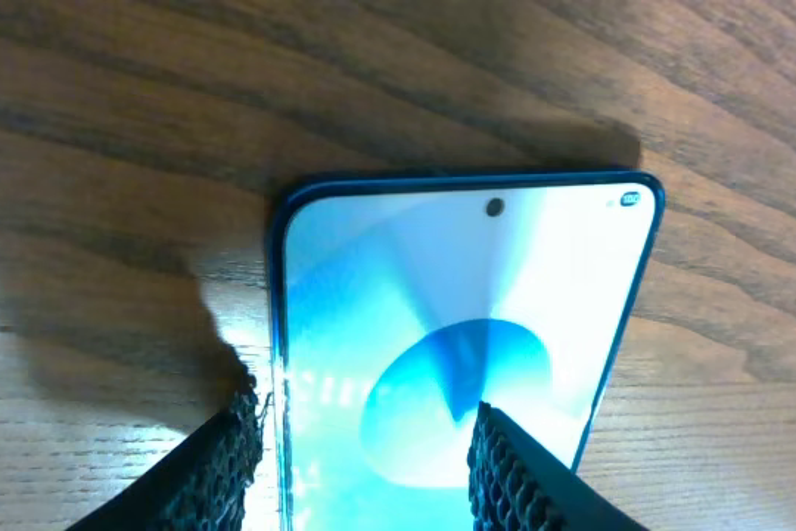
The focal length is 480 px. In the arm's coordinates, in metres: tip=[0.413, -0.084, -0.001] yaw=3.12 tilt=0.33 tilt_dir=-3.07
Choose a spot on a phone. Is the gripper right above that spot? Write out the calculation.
Phone: pixel (454, 279)
Going straight down, the gripper lands at: (357, 435)
Offset right in the picture: about 0.017 m
Offset up in the picture: about 0.033 m
Picture right, in the arm's axes = (cos(yaw), sin(yaw)) = (cos(3.12), sin(3.12)) = (-1.000, 0.022)
Picture up, in the arm's axes = (-sin(yaw), cos(yaw)) = (-0.022, -1.000)
Move = offset right * picture right + offset up * picture up = 0.017 * (-1.000, 0.022) + 0.033 * (-0.022, -1.000) = (-0.018, -0.033) m
New position = tip + move = (0.413, -0.084) + (-0.018, -0.033) = (0.395, -0.117) m
Length of the move = sqrt((-0.018)^2 + (-0.033)^2) = 0.038 m
Lined up (within 0.02 m)? 0.038 >= 0.02, so no
